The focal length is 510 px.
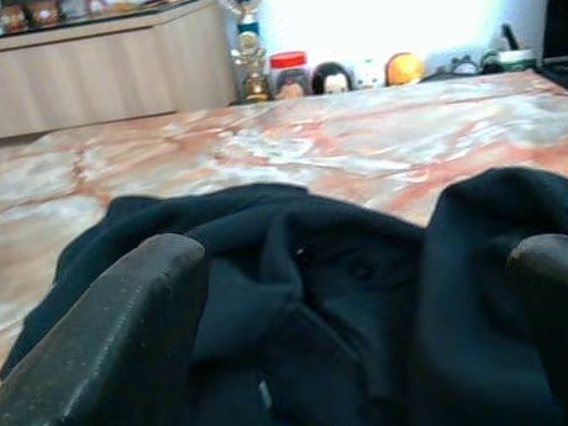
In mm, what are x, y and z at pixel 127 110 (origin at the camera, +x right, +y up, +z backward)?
(-280, 185, -948)

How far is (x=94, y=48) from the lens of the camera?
0.907m

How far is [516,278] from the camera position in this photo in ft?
0.315

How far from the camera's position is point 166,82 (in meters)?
0.922

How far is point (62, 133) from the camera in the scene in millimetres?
919

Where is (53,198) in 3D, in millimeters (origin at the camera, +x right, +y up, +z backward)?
(-270, 17, -624)

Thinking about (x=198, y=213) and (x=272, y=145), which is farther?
(x=272, y=145)

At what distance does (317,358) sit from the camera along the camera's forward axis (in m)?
0.186

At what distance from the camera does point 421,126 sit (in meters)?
0.632

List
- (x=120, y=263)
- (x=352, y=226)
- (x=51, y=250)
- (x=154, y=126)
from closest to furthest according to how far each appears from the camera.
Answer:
(x=120, y=263), (x=352, y=226), (x=51, y=250), (x=154, y=126)

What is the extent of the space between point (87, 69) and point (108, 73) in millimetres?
36

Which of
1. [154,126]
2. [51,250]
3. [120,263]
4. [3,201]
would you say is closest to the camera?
[120,263]

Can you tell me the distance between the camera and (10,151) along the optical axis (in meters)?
0.999

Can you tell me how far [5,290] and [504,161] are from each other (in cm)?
46.6

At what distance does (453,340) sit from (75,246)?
197 mm

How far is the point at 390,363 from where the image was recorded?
18.4 centimetres

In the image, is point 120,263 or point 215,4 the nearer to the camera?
point 120,263

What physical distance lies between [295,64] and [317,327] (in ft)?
3.813

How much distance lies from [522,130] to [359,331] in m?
0.468

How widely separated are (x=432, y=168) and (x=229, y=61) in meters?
0.939

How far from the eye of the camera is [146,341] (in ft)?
0.236

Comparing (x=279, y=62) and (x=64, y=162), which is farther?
(x=279, y=62)

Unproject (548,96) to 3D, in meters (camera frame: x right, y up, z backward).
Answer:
(0.363, 0.160, -0.666)
